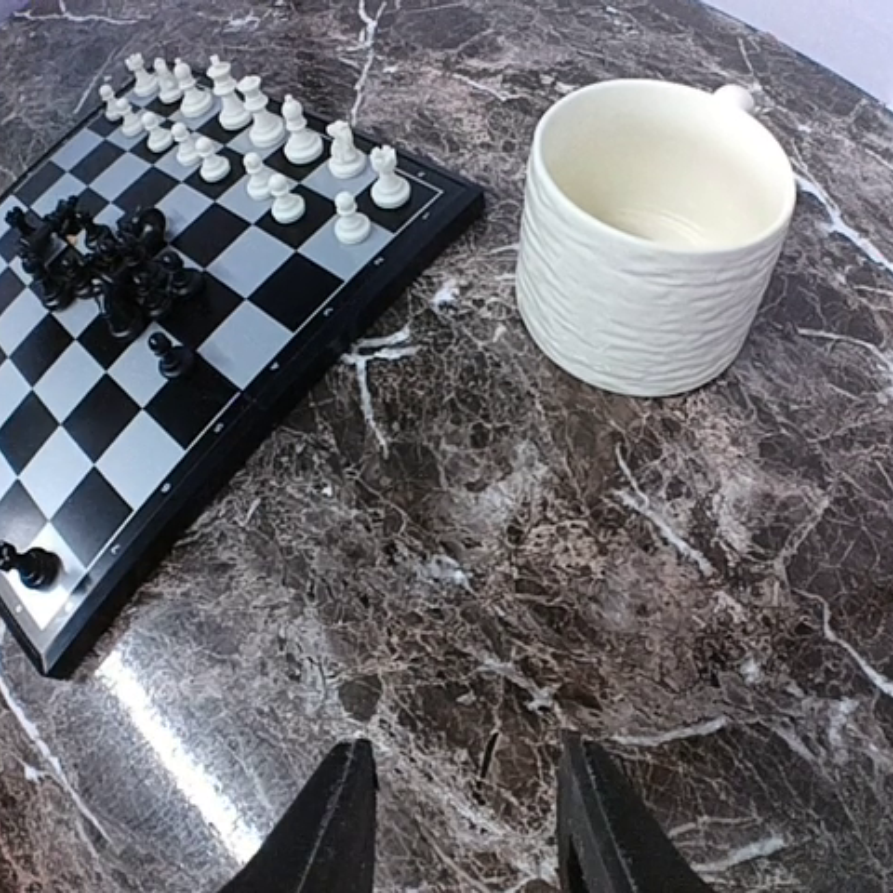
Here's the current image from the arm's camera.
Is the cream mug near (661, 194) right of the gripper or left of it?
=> The side of the gripper that the cream mug near (661, 194) is on is the right.
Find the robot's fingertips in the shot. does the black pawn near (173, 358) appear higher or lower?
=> The black pawn near (173, 358) is higher in the shot.
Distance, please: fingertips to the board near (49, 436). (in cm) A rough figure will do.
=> The gap between the jaw tips and the board near (49, 436) is about 24 cm.
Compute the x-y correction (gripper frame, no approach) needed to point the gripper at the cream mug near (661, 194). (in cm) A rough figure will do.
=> The alignment correction needed for the cream mug near (661, 194) in the end effector's frame is 8 cm to the right and 8 cm up.
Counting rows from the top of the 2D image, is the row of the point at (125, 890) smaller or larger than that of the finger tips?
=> The row number is larger for the point at (125, 890).
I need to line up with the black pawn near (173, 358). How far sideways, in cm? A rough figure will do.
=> The TCP must translate sideways to align with the black pawn near (173, 358), by 12 cm to the left.
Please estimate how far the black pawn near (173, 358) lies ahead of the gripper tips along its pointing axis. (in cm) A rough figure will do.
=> The forward offset of the black pawn near (173, 358) from the gripper's fingertips along the approach axis is 17 cm.
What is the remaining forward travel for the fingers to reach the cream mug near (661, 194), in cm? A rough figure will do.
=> To be level with the cream mug near (661, 194), the gripper must still advance 20 cm.
